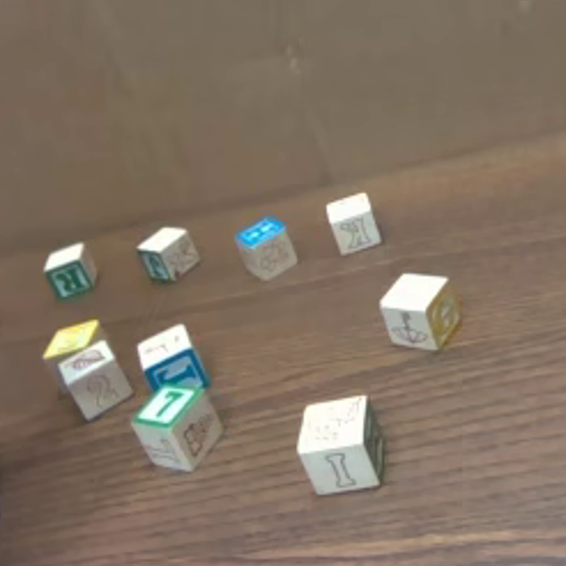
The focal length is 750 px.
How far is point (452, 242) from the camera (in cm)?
51.3
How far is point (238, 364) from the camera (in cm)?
45.5
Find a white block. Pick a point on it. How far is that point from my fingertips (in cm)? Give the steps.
Where the fingertips would meet: at (381, 464), depth ≈ 9.5 cm
White block: at (339, 442), depth ≈ 32.6 cm
Forward = object depth − fingertip depth = 32.6 − 9.5 = 23.1 cm
Right of the fingertips ≈ -1.9 cm
Down from the fingertips ≈ 7.6 cm
Straight-line distance = √(forward² + right² + down²) = √(23.1² + (-1.9)² + 7.6²) = 24.4 cm
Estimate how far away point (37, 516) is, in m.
0.384
